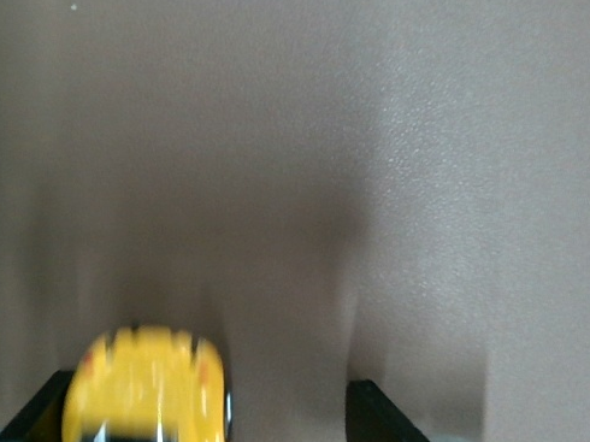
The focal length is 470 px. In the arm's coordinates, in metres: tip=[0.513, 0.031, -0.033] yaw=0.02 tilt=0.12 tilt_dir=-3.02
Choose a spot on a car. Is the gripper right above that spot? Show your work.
Car: pixel (146, 411)
Where the gripper would land: (218, 379)
Offset right in the picture ≈ -0.010 m
Offset up in the picture ≈ 0.014 m (measured in the arm's xy plane; from this camera angle, the point appears below the landing spot)
Picture right, in the arm's axes = (cos(yaw), sin(yaw)) = (cos(0.02), sin(0.02)) = (1.000, 0.020)
Picture up, in the arm's axes = (-sin(yaw), cos(yaw)) = (-0.020, 1.000)
Move = offset right · picture right + offset up · picture up = -0.010 · (1.000, 0.020) + 0.014 · (-0.020, 1.000) = (-0.010, 0.014) m
Target = tip + move = (0.513, 0.031) + (-0.010, 0.014) = (0.503, 0.045) m
Length of the move = √((-0.010)² + 0.014²) = 0.017 m
Lined up (within 0.02 m)? 0.017 < 0.02, so yes
